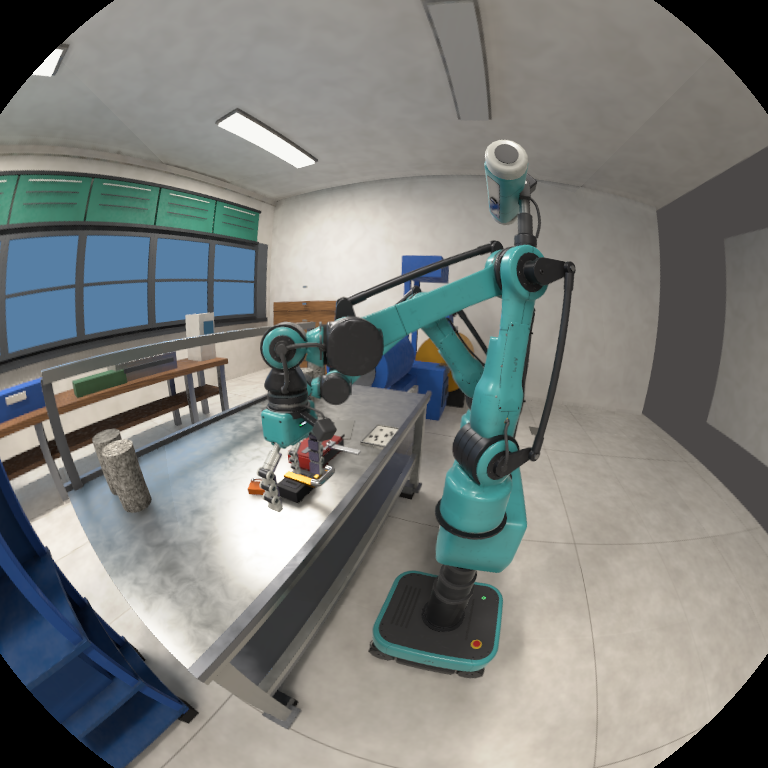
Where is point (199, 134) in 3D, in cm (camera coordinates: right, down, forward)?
(-263.0, -355.7, 226.7)

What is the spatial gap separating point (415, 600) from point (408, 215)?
220.35 inches

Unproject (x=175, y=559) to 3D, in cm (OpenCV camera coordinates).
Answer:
(-56.0, 47.2, 50.9)

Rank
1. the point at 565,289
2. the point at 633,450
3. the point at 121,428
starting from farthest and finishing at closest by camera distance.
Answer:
the point at 633,450
the point at 121,428
the point at 565,289

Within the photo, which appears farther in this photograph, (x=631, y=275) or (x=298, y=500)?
(x=631, y=275)

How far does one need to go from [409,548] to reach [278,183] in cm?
646.9

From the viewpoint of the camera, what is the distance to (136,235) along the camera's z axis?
2.689m

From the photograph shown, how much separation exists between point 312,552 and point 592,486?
9.080ft

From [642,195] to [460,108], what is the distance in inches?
150.14

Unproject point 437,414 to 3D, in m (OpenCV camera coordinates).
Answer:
(0.727, 0.414, 3.782)

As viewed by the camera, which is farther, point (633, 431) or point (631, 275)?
point (631, 275)

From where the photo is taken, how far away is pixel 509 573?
1.363 m

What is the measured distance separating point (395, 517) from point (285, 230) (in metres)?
6.352

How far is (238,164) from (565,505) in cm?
662.4

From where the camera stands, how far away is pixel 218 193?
4.025m

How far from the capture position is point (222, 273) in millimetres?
4606

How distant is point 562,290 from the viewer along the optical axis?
13.498 ft

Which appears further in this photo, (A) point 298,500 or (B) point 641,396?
(B) point 641,396

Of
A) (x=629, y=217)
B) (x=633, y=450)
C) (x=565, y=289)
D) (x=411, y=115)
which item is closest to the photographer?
(x=565, y=289)

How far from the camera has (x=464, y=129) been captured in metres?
2.685

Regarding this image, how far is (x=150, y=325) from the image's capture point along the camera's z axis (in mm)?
3350

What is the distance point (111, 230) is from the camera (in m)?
2.297

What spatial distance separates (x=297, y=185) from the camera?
15.729 ft
